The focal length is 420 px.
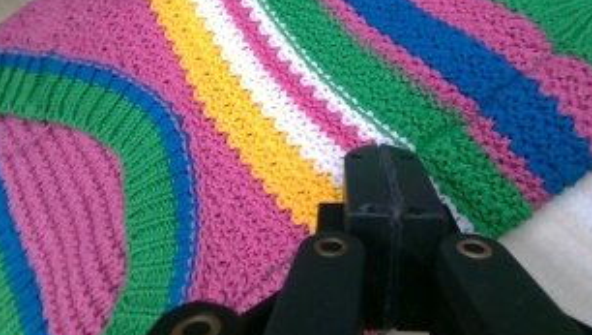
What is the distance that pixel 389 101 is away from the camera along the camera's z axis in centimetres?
11.2

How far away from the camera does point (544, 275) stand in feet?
0.322

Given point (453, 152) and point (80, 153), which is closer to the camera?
point (453, 152)

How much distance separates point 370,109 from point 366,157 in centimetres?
3.1

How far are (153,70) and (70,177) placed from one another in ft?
0.143

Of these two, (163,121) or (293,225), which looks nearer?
(293,225)

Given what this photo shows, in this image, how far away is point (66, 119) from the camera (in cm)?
14.7

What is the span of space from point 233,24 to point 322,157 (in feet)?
0.191

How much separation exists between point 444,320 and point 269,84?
0.084 m

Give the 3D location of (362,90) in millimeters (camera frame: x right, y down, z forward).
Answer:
(19, -22, 119)

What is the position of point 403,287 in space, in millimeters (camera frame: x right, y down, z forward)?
(19, 21, 75)

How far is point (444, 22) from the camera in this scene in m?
0.117

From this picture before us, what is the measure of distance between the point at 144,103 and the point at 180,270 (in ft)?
0.189

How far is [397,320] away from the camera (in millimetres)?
77

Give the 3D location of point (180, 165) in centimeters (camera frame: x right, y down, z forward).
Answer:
(-3.2, -0.1, 12.1)

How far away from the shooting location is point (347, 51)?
0.124m

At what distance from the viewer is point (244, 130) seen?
12.6 cm

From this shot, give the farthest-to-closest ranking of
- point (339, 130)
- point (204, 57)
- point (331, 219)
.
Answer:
point (204, 57), point (339, 130), point (331, 219)

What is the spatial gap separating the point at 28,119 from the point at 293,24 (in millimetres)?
98

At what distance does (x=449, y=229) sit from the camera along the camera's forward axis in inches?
2.97

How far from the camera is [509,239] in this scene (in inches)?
3.91

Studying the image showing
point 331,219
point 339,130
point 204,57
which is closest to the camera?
point 331,219
